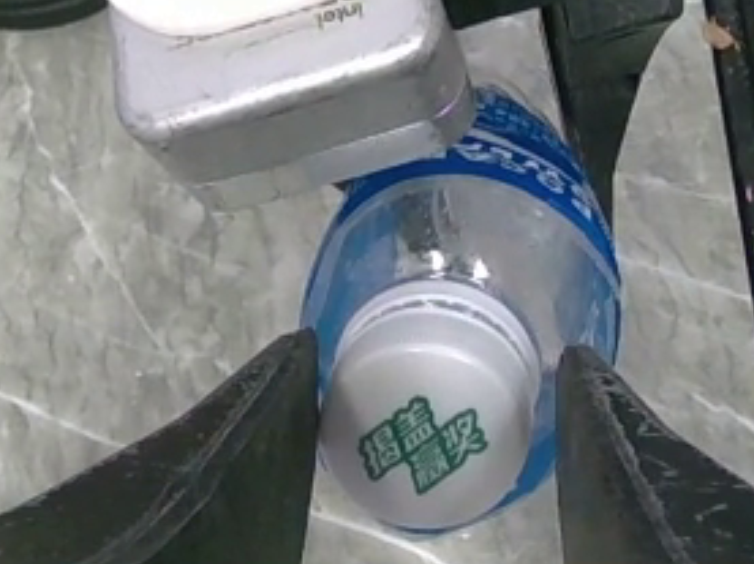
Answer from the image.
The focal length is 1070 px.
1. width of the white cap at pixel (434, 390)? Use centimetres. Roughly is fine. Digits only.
3
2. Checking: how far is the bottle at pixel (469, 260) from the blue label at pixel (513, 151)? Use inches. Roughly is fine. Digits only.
1
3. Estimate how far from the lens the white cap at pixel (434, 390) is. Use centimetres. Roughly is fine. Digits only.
14
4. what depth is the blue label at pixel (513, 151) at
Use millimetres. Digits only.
178
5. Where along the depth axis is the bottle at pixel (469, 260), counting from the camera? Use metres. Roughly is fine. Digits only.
0.16
